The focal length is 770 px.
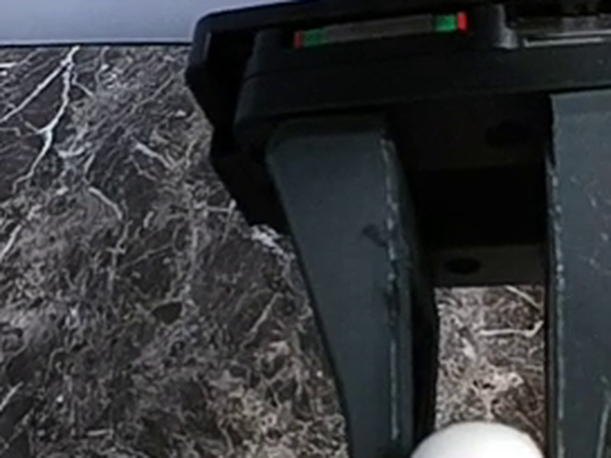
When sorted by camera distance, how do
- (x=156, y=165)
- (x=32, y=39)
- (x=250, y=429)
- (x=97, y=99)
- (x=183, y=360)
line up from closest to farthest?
(x=250, y=429) < (x=183, y=360) < (x=156, y=165) < (x=97, y=99) < (x=32, y=39)

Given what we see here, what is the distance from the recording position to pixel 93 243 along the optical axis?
0.471 metres

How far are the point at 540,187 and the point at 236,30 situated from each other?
6.3 centimetres

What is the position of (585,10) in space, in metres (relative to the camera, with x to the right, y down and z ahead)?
(0.047, -0.037, 0.121)

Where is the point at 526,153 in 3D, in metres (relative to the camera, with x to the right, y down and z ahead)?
(0.037, -0.013, 0.125)

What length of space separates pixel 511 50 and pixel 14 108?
0.547 m

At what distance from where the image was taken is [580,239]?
0.104 m

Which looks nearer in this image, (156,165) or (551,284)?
(551,284)

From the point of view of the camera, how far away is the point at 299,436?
1.207ft

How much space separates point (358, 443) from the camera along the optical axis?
10.8cm

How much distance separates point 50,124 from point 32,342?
0.706 ft

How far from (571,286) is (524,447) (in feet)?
0.076

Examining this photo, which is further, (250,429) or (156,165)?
(156,165)

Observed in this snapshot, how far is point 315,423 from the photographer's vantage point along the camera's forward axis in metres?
0.373

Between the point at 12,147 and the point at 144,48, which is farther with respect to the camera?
the point at 144,48

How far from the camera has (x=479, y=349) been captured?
40.1cm

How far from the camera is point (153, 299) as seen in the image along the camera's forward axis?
434 mm

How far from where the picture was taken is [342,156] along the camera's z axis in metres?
0.115

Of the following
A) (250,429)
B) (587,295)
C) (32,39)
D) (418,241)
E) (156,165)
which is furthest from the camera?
(32,39)

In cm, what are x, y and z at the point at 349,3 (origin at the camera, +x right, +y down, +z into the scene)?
(0.8, -3.9, 13.1)

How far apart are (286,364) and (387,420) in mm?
295

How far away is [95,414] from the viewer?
37.8 cm

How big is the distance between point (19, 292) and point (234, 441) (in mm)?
171
